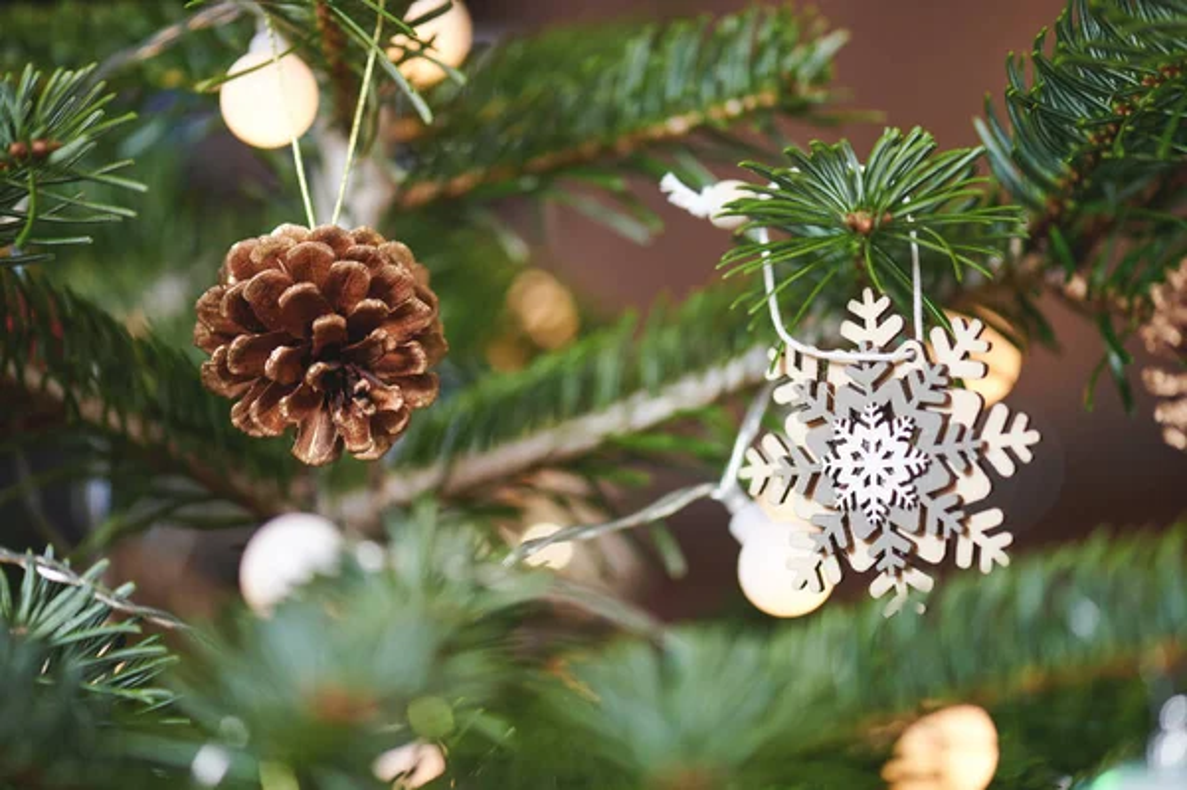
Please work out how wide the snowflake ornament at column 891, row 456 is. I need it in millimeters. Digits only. 67
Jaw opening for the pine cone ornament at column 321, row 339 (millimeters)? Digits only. 57
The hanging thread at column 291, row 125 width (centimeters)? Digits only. 0.1
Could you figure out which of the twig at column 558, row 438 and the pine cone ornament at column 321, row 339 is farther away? twig
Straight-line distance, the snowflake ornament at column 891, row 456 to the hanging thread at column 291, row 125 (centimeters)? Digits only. 16.5
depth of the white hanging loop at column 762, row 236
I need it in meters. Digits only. 0.391
